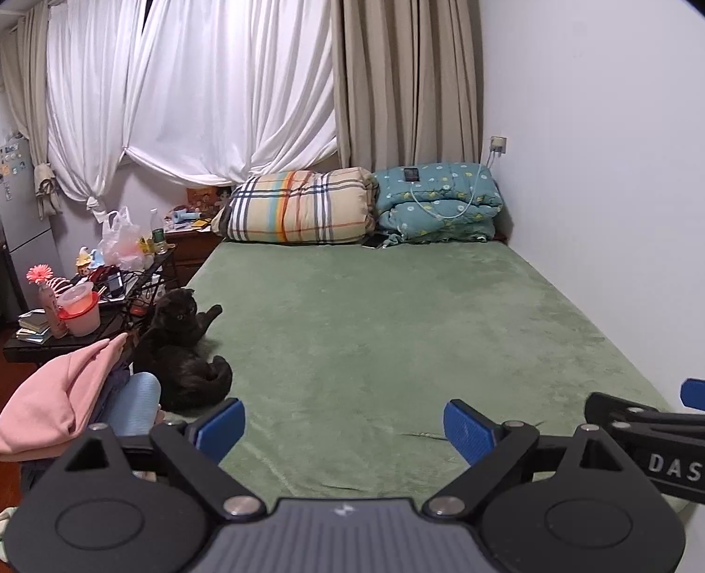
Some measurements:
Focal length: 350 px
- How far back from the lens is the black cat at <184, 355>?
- Roughly 71 cm from the viewpoint.
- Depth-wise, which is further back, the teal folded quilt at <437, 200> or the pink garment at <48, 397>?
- The teal folded quilt is the more distant one.
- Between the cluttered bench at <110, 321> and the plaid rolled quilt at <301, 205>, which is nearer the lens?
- The cluttered bench is nearer the lens.
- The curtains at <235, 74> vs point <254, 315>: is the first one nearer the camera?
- Nope.
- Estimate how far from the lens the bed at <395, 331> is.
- 93 cm, roughly.
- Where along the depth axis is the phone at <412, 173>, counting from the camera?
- It's 175 cm away.
